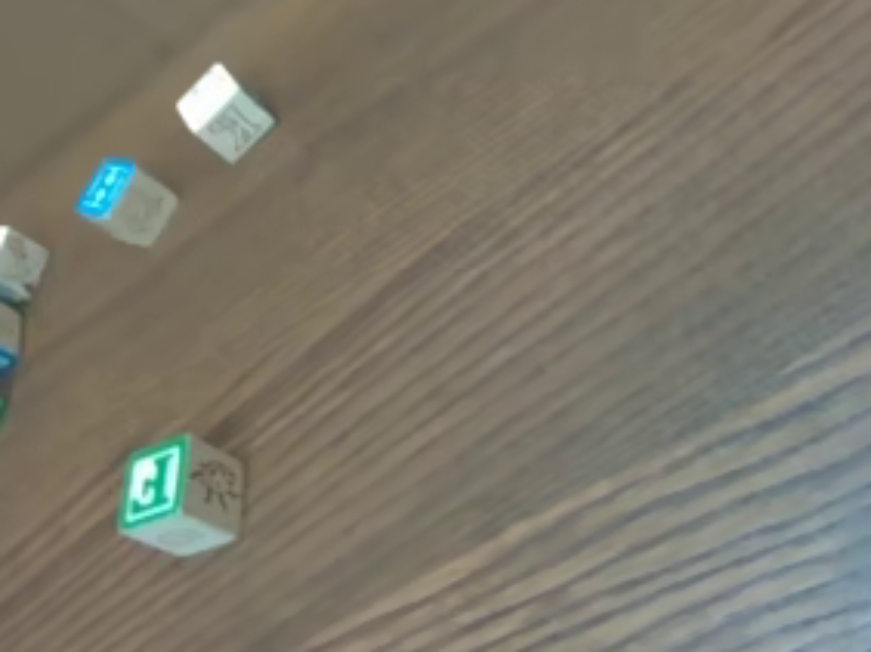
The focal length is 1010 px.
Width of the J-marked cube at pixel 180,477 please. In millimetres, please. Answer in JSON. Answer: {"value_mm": 41}
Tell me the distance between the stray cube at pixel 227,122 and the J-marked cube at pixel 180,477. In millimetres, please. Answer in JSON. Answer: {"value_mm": 184}
